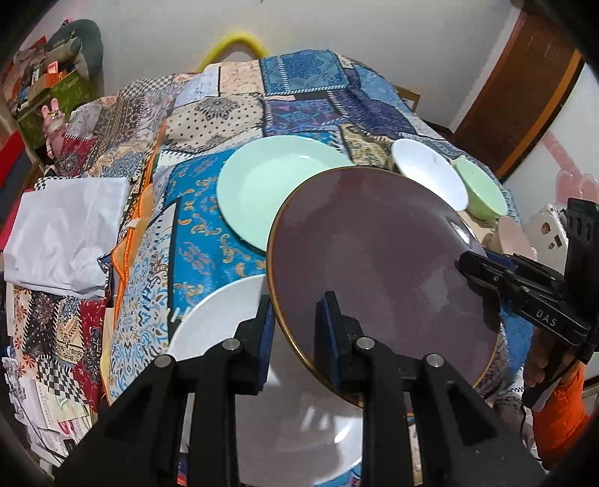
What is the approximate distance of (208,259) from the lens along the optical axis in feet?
0.684

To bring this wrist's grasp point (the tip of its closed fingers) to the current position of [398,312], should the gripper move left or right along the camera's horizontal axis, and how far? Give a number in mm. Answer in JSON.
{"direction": "right", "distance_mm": 66}

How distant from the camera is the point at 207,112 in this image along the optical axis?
42.2cm

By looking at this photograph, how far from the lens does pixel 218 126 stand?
1.442ft

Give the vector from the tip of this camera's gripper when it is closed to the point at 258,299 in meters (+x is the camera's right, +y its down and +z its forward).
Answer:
(-0.036, 0.014, 0.061)

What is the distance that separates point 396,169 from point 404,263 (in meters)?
0.171

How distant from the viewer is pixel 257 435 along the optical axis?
13.6 cm

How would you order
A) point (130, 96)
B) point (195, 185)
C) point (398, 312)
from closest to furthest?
point (398, 312) → point (195, 185) → point (130, 96)

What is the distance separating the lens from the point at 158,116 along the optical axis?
55.5cm

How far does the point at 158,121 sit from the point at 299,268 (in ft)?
2.324

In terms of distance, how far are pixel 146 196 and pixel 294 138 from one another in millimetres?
280

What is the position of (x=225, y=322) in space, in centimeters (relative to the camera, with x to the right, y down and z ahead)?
(-6.2, 6.7, 17.6)

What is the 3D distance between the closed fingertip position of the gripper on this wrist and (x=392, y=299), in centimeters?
6.4

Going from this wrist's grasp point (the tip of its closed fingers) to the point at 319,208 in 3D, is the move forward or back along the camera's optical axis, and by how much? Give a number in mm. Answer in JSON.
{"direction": "forward", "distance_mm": 25}

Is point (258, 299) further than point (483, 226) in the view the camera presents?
No

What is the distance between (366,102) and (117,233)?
0.666 meters

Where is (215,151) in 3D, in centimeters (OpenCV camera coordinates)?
(-16.1, -17.1, 38.8)

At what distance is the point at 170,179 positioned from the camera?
0.908 feet

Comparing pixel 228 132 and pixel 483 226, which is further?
pixel 228 132

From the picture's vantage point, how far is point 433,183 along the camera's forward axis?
1.081 feet

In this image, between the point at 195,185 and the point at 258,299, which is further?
the point at 195,185

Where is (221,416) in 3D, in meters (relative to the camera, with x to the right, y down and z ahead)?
(-0.021, 0.047, 0.046)

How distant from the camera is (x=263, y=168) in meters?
0.282

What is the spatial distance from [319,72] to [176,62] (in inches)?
41.74

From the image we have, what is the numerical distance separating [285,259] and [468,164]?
457 mm

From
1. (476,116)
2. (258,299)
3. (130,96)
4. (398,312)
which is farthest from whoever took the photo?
(476,116)

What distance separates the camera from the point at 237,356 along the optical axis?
7.3 centimetres
